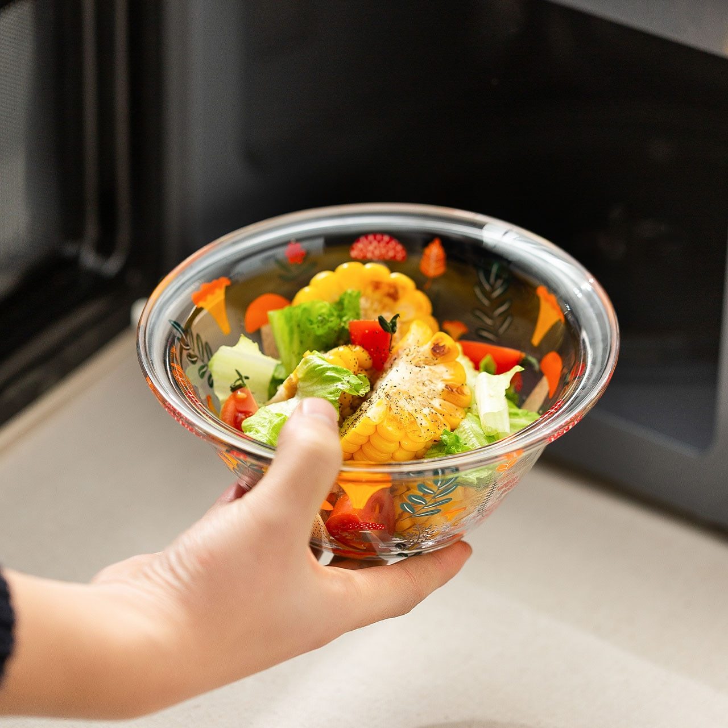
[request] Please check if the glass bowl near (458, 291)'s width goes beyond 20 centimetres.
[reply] no
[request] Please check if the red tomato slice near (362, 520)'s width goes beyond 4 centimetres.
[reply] no
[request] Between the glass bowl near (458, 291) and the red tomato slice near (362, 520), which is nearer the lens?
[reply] the red tomato slice
